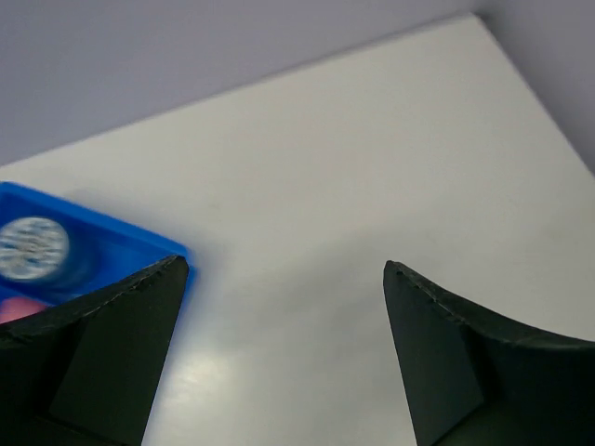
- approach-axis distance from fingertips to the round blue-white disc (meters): 0.116
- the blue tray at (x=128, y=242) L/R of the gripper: left
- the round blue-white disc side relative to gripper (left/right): left
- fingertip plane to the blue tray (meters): 0.122
